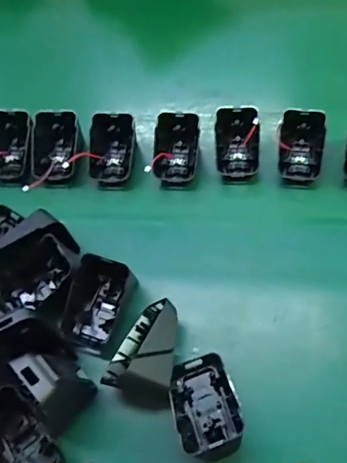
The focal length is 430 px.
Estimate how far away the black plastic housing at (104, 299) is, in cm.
34.3
